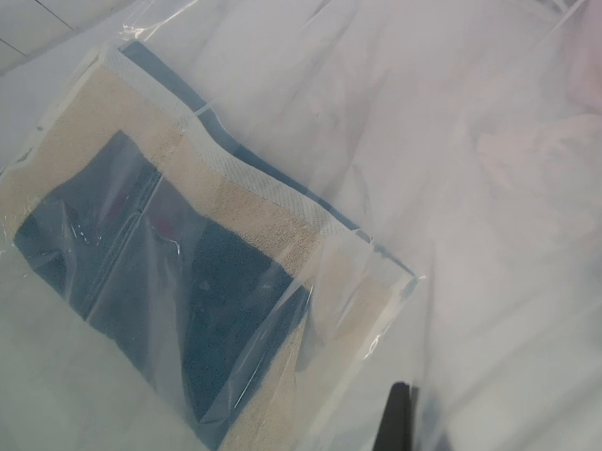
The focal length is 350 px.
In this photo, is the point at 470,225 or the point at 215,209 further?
the point at 215,209

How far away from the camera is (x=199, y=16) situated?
0.375 m

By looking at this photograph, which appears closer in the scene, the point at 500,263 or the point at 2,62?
the point at 500,263

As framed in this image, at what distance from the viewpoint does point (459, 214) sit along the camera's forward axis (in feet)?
0.849

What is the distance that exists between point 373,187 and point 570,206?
15.5cm

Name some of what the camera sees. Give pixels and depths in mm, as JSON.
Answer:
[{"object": "vacuum bag", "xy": [529, 261], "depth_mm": 235}]

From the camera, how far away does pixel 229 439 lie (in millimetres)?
284

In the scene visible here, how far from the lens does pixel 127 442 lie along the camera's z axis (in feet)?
1.023

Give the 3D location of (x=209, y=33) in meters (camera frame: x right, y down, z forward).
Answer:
(-0.085, -0.177, 0.367)

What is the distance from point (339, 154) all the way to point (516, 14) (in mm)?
200

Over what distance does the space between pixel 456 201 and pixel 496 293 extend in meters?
0.072

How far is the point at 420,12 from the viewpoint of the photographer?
29.9 centimetres

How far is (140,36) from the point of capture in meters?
0.393

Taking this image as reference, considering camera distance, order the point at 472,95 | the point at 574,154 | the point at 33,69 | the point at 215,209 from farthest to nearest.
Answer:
the point at 33,69 > the point at 215,209 > the point at 472,95 > the point at 574,154

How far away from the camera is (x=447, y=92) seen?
278 millimetres

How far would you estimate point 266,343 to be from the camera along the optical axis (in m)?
0.283

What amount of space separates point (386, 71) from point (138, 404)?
1.038 ft

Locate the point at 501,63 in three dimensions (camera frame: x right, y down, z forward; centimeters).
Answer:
(17.3, -13.3, 26.6)
